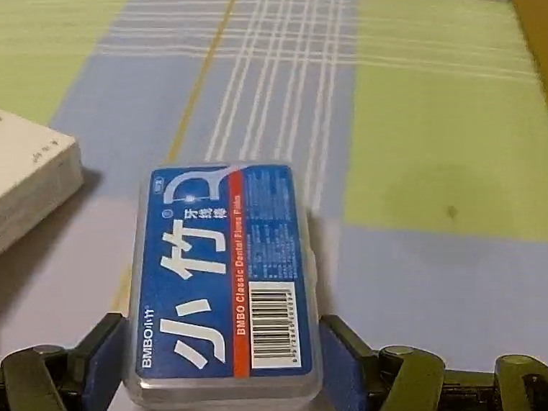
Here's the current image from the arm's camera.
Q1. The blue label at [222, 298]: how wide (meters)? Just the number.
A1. 0.043

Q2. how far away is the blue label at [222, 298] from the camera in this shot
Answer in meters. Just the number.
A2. 0.135

